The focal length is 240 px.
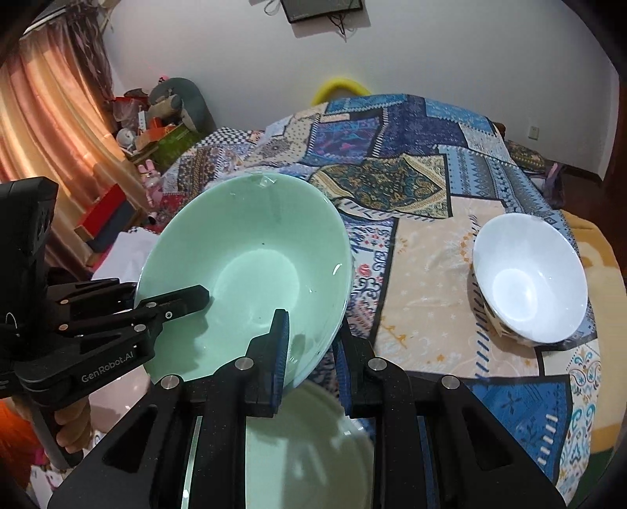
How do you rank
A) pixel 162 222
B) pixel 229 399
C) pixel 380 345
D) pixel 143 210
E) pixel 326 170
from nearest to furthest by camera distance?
pixel 229 399 → pixel 380 345 → pixel 326 170 → pixel 162 222 → pixel 143 210

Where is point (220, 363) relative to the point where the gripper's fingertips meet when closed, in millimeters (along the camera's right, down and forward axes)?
(-57, 30, 10)

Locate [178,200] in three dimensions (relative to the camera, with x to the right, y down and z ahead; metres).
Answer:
(-0.505, -0.234, 0.838)

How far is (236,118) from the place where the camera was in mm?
1403

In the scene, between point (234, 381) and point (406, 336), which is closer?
point (234, 381)

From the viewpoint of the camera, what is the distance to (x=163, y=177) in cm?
82.3

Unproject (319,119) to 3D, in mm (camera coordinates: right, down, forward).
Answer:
(38, -409, 618)

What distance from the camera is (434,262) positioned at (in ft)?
0.746

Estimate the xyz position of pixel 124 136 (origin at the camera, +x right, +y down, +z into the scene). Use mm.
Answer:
(-1345, -913, 1237)

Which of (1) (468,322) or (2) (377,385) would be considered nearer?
(2) (377,385)

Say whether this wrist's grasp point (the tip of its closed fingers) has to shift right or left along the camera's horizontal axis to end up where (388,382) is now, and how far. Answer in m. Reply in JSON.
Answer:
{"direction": "right", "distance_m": 0.025}

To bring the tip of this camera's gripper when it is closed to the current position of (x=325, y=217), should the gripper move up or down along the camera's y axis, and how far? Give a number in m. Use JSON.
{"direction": "up", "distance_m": 0.060}

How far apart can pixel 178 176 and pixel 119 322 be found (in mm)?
907

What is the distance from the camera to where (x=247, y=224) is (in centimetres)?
17.2

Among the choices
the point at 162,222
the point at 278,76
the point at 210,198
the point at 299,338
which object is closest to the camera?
the point at 299,338

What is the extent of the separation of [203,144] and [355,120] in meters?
0.598

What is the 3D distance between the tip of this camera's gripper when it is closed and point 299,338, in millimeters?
9

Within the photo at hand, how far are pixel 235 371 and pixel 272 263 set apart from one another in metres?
0.102

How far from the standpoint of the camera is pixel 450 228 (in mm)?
243

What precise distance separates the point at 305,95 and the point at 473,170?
1234 millimetres

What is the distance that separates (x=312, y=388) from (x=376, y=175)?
13.26 inches

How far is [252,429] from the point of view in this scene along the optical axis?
162 millimetres

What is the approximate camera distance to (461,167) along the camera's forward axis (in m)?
0.339

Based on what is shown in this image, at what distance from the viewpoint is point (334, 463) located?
0.123 m

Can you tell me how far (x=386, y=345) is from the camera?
187 millimetres
